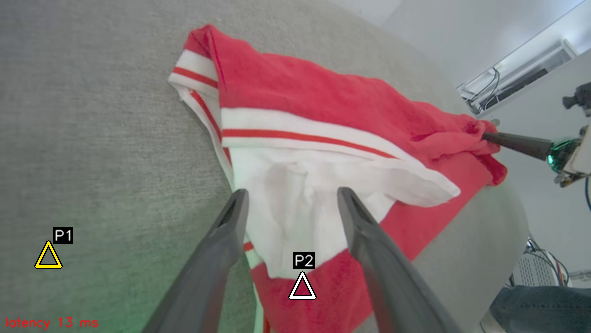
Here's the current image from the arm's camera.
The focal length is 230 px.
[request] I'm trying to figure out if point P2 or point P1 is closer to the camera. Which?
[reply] point P1
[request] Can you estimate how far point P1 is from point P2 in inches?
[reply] 4in
